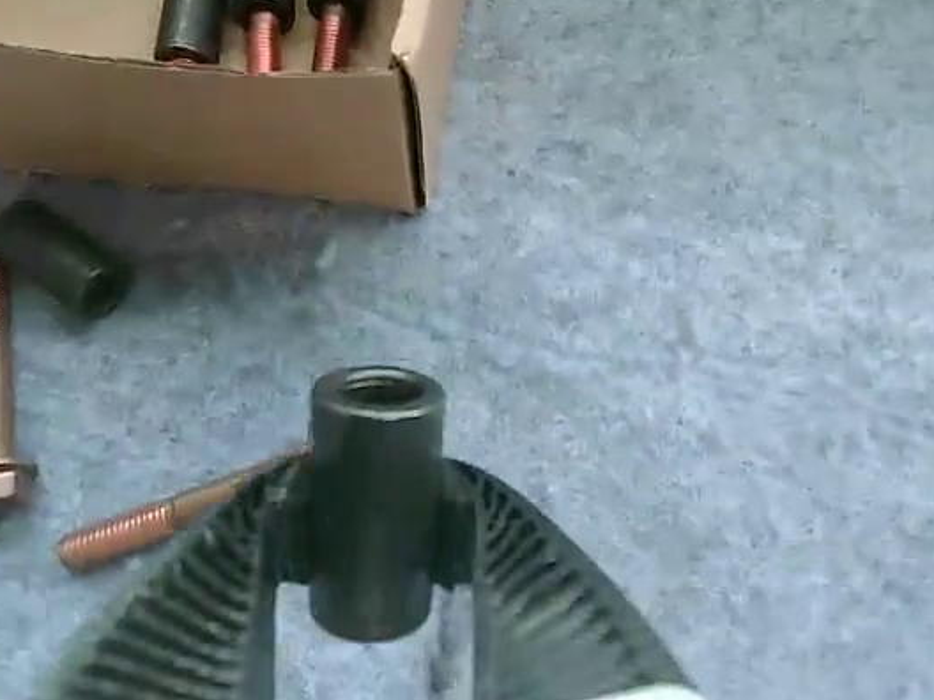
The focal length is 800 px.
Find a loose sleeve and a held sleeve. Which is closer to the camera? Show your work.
Loose sleeve: pixel (59, 258), depth ≈ 20.6 cm
Held sleeve: pixel (372, 441), depth ≈ 10.9 cm
Compare the depths: 10.9 < 20.6
Closer to the camera: held sleeve
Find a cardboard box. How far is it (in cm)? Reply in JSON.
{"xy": [158, 128], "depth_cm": 19.4}
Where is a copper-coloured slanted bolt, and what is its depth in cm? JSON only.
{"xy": [158, 520], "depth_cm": 19.2}
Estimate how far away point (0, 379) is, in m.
0.205
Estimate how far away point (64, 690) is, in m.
0.079
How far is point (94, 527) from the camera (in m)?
0.193
